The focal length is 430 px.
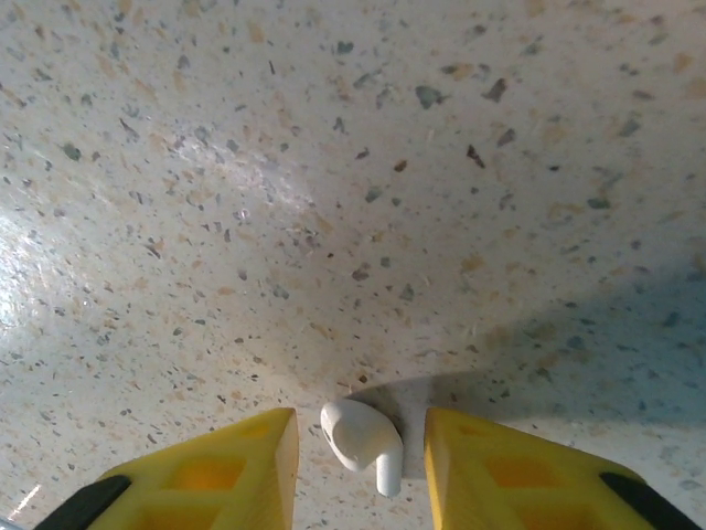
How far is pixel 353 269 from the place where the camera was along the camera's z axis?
0.084 metres

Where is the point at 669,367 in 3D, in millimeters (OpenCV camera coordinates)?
(58, 18, 79)

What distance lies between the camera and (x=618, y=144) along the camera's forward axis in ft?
0.208

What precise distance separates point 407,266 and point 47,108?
7.5cm

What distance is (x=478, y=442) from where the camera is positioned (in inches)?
2.88

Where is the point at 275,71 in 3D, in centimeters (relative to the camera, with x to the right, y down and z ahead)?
(-1.3, -3.2, 6.9)

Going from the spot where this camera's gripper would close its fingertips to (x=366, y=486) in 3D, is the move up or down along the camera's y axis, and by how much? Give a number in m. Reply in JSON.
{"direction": "down", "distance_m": 0.024}

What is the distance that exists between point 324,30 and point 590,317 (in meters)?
0.067

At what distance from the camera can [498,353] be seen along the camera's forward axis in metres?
0.086

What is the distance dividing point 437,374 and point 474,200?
0.130 ft

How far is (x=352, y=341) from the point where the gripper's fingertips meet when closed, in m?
0.019

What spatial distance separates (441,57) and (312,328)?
58mm

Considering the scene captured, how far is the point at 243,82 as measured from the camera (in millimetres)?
71

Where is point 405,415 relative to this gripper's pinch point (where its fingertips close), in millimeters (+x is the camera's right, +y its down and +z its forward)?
(10, -1, 7)

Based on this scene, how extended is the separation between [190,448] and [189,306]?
36mm

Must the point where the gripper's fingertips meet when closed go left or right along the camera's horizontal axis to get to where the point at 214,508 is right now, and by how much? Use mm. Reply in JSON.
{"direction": "left", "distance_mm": 20}

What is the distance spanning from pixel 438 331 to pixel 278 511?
4.4 centimetres

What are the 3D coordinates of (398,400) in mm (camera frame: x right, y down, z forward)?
(10, 30, 99)

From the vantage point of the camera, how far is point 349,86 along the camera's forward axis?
6.8cm

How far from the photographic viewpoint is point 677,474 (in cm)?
9.1

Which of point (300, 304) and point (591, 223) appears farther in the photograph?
point (300, 304)

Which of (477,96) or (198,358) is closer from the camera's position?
(477,96)

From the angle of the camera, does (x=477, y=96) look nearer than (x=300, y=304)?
Yes

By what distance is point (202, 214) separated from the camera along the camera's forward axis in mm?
86

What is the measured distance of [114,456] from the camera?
5.47 inches
